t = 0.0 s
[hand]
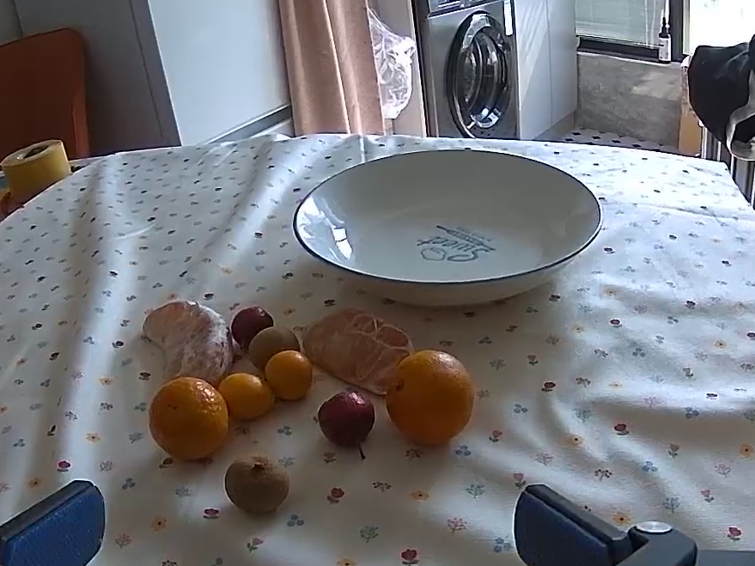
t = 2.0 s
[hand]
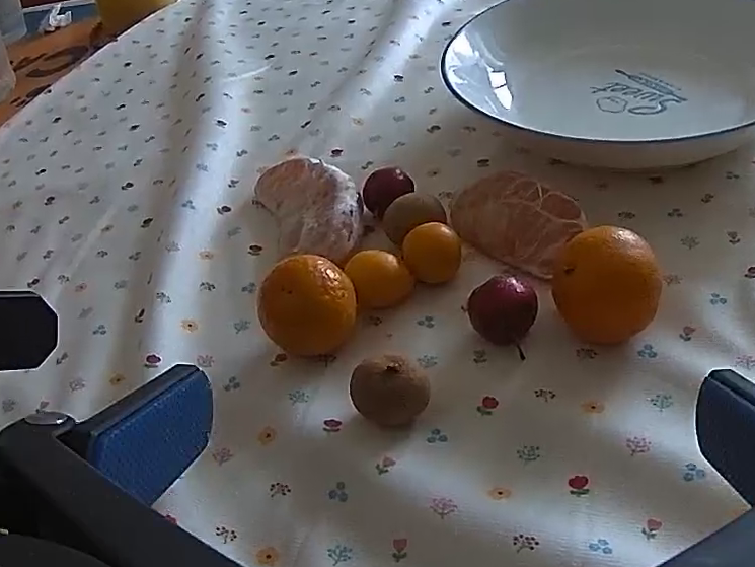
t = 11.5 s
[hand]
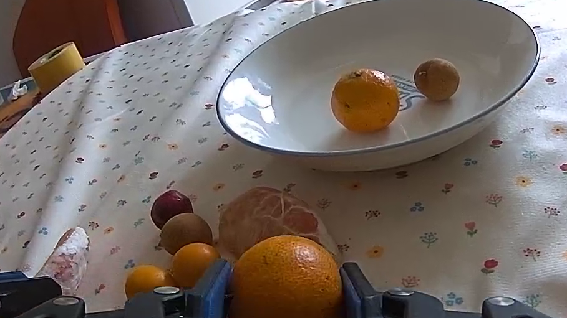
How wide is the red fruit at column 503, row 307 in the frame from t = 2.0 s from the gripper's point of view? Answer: Approximately 0.027 metres.
